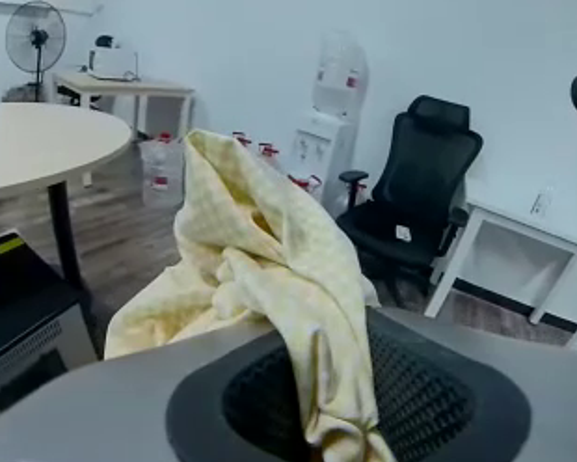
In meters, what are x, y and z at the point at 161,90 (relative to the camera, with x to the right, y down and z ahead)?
(-1.209, -1.220, 2.294)

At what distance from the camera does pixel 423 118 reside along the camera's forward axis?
144.9 cm

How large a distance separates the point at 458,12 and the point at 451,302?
1.92m

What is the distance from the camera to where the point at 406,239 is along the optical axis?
4.379 feet

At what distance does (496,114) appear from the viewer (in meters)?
1.33

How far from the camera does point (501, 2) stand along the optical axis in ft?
3.46

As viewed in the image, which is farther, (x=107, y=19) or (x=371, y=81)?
(x=107, y=19)

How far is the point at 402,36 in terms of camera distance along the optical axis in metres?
1.48

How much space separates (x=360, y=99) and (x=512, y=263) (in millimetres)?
1533

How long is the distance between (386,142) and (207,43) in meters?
2.06

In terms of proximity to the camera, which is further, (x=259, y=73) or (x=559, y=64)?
(x=259, y=73)

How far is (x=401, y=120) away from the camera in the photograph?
1.55 m

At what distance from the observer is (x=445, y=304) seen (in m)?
1.63

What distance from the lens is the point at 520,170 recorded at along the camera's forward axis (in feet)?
4.43

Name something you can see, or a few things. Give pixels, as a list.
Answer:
- cloth [259,254]

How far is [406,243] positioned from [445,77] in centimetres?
112.1

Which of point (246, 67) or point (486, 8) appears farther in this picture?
point (246, 67)

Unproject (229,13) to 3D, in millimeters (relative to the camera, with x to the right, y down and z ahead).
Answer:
(-634, -1990, 2155)
